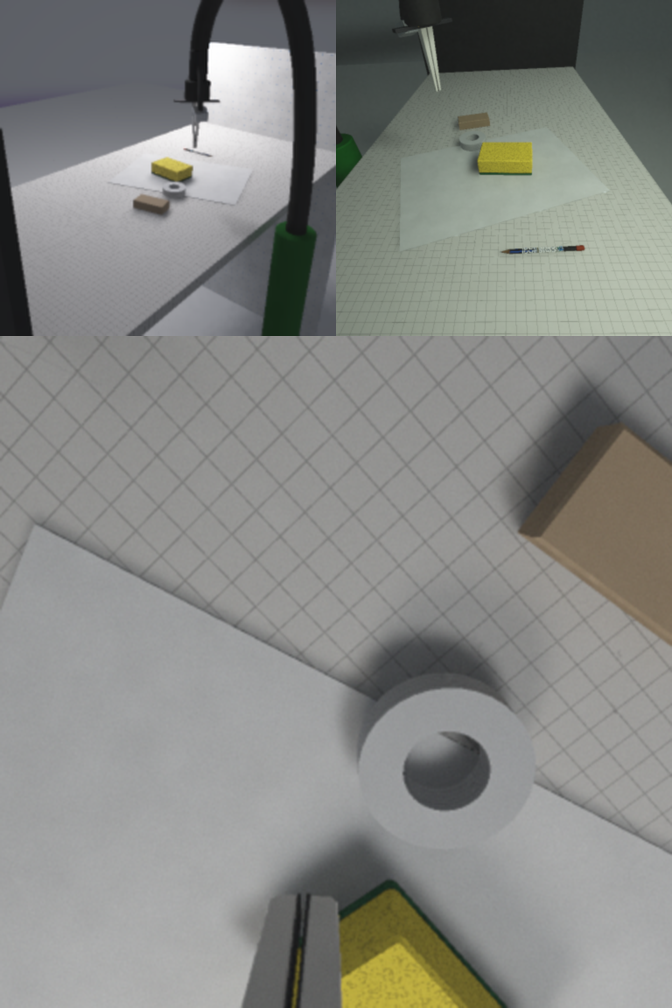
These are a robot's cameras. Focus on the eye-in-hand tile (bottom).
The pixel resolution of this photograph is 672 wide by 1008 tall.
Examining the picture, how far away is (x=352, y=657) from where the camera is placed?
0.249m

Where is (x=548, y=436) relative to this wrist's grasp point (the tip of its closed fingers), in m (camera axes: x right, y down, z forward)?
(0.078, -0.122, 0.113)

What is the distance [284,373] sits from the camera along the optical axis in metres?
0.220

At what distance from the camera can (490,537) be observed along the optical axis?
0.774ft

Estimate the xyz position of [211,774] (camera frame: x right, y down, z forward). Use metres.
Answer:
(-0.050, 0.041, 0.261)

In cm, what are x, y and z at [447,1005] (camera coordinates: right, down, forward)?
(4.2, 12.6, 24.8)

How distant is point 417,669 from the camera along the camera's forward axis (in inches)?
9.86

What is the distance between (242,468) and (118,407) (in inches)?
1.84

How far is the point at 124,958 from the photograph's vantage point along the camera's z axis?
11.32 inches

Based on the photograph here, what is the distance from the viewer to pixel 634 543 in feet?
0.702

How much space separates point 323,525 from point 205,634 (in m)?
0.059

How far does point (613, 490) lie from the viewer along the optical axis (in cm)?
20.9

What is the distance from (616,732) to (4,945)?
0.907 ft

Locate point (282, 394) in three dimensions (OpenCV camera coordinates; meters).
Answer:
(-0.018, -0.094, 0.222)

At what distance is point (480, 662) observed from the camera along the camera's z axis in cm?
25.0

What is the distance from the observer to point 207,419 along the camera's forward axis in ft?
0.735

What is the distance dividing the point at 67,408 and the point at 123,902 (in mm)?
198

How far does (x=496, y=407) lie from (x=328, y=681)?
11.3cm

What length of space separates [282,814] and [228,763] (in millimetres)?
31
